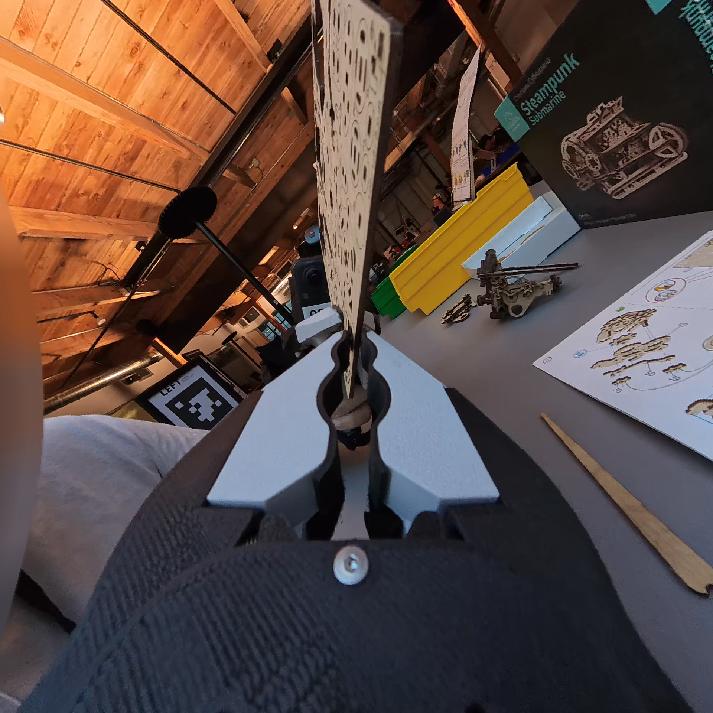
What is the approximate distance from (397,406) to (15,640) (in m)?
0.344

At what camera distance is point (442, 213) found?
1248mm

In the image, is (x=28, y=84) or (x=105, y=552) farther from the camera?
(x=28, y=84)

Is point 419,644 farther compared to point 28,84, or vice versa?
point 28,84

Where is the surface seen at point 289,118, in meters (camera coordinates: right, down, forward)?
(-0.984, -3.493, 4.394)

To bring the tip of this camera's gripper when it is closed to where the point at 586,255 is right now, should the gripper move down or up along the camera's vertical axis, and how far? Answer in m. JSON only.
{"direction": "up", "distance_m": 0.090}

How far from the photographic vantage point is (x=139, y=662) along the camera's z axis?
4.0 cm

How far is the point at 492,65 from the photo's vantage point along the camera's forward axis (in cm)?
413.9

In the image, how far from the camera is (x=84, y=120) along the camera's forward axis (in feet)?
8.264

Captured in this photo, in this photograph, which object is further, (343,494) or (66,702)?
(343,494)

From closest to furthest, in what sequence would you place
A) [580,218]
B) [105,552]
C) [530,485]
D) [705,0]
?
[530,485] → [705,0] → [105,552] → [580,218]

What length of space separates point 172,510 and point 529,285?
1.062 feet

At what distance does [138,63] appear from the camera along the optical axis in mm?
2479

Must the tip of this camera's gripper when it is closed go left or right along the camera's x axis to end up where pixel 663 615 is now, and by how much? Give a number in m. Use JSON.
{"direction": "right", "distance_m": 0.096}

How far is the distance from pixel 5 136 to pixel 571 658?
12.465 ft

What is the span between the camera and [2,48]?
1761mm

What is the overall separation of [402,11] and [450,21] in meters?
0.690

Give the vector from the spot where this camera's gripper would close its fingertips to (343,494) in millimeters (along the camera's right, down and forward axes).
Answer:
(-11, 149, 140)

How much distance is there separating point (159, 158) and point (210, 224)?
4.917ft

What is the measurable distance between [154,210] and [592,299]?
5.110 metres

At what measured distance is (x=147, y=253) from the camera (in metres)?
4.067

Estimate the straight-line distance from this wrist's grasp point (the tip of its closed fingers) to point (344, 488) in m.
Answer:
0.211

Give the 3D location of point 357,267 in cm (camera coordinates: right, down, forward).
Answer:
(0.0, -3.5, 11.6)

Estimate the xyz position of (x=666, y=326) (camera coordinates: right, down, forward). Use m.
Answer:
(0.174, -0.017, 0.168)

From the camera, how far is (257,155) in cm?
461.1

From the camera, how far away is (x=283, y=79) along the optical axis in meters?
3.290

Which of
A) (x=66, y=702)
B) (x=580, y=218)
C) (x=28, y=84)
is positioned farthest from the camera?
(x=28, y=84)
